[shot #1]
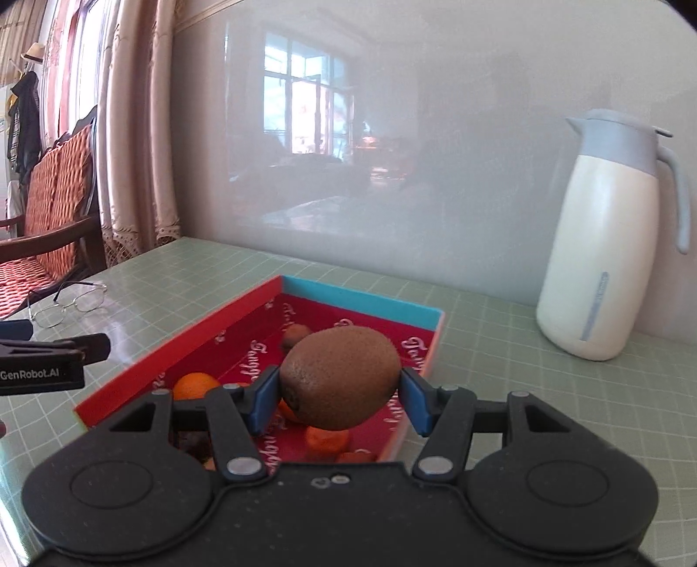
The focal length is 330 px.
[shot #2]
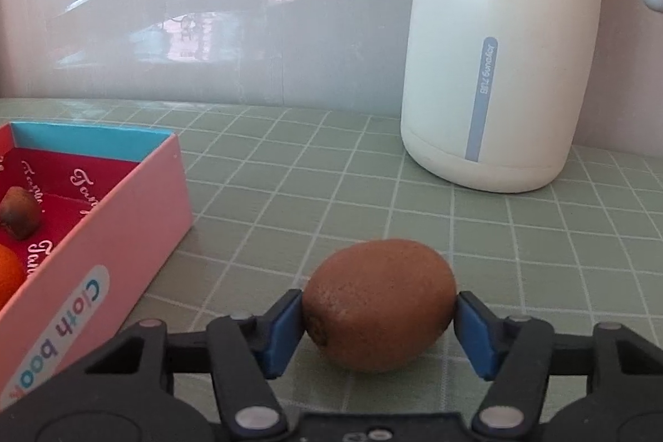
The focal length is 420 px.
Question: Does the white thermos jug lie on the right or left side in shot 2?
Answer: Right.

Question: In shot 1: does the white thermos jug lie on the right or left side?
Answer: Right.

